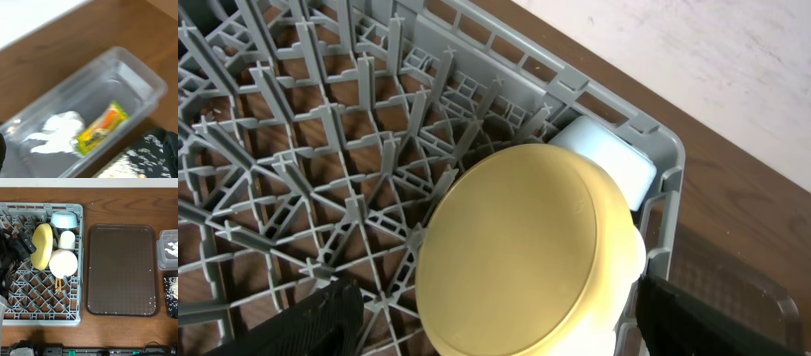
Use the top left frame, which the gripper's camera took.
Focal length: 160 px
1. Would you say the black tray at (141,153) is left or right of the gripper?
right
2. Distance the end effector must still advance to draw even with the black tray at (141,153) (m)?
approx. 0.173 m
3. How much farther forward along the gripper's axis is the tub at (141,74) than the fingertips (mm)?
approx. 237 mm
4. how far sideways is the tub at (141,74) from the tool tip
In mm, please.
right: 121 mm
